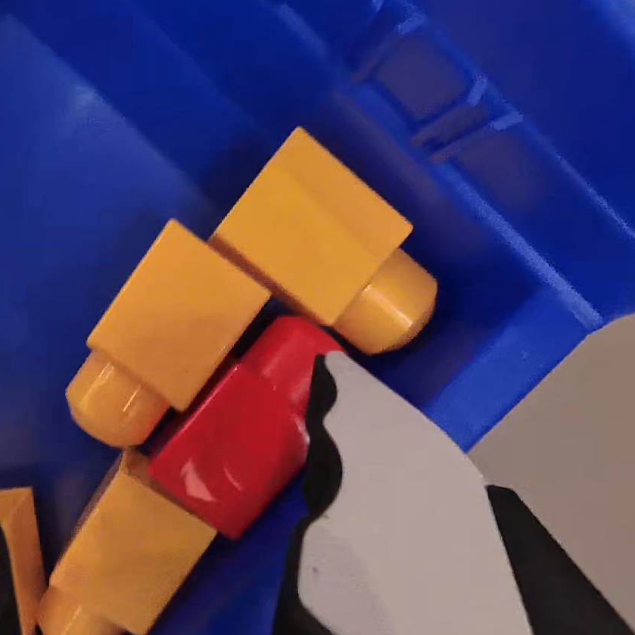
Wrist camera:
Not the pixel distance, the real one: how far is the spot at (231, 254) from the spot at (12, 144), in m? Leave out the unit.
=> 0.075
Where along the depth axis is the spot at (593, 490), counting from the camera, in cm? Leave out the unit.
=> 21.7
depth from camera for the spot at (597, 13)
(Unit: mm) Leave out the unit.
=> 99
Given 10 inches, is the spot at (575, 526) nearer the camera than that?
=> Yes.
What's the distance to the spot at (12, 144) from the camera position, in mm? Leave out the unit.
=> 169
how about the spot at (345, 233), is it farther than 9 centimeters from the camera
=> Yes.
